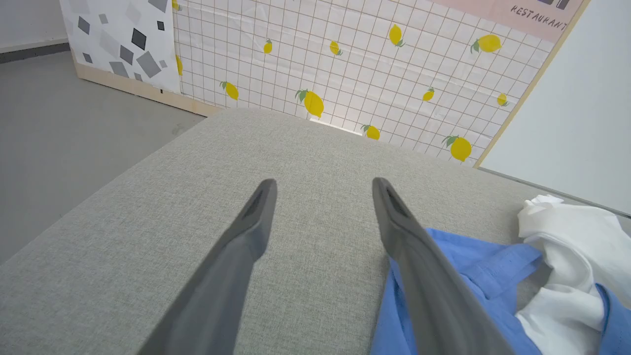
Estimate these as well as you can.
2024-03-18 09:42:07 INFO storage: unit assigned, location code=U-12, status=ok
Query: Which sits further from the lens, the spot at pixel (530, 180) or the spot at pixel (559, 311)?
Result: the spot at pixel (530, 180)
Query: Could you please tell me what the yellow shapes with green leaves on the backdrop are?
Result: They are printed pictures of lemons.
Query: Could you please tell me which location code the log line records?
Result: The log line records the location code U-12.
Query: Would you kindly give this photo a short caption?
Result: Gripper over crumpled fabric on a grey surface
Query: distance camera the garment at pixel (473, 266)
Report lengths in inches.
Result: 9 inches
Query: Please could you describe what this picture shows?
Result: A two-fingered gripper is above a grey surface with crumpled blue and white cloth at the right, in front of a white gridded panel decorated with lemons.
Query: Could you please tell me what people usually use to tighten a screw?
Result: A screwdriver
